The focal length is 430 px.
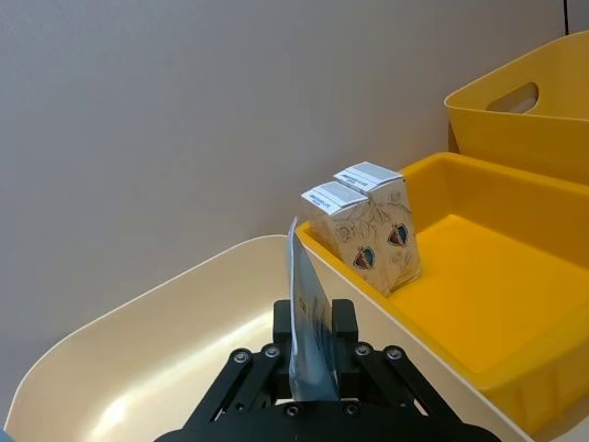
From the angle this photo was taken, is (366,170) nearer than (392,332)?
No

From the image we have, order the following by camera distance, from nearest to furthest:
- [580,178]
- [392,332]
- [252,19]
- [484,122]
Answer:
[392,332] → [580,178] → [252,19] → [484,122]

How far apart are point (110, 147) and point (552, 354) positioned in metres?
0.320

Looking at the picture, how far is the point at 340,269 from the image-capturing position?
0.318 metres

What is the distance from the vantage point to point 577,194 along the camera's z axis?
0.994ft

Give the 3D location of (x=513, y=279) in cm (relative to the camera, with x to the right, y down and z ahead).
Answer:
(17.8, 4.8, 34.8)

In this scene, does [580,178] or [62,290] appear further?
[62,290]

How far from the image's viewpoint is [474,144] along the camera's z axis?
1.317 ft

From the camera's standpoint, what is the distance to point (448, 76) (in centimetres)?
43.2

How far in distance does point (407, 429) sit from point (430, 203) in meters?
0.356

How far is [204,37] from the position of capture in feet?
1.109

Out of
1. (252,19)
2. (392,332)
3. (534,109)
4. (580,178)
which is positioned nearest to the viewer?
(392,332)

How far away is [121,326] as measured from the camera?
1.226 ft

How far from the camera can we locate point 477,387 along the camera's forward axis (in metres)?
0.196

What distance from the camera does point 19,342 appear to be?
35.3 cm

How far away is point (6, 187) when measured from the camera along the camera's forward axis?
1.040ft

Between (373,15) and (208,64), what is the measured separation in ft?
0.504

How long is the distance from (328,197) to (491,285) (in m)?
0.153

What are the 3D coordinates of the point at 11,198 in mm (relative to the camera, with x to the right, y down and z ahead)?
(-210, -17, 320)

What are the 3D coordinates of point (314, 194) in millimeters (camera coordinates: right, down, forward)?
(17, -23, 373)

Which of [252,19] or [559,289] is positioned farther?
[252,19]

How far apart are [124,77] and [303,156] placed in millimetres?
162

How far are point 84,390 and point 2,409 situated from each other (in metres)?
0.071
